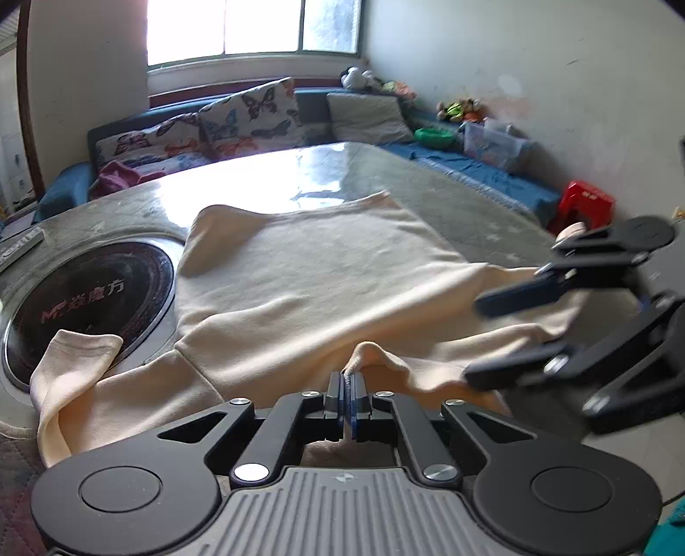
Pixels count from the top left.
(1) Taking the cream long-sleeved garment at (310, 274) as the reference, how far behind it is the red stool at (584, 204) in depth?
Solution: about 1060mm
(2) How far away does the blue sofa at (467, 165) sit from the point where this was shot?
Solution: about 1799mm
(3) How far away from the viewer does the black round inset at (83, 296) sit?
Solution: about 266mm
(4) ok so the table at (453, 200) and pixel (321, 83), which one is further away from the camera in this shot
Solution: pixel (321, 83)
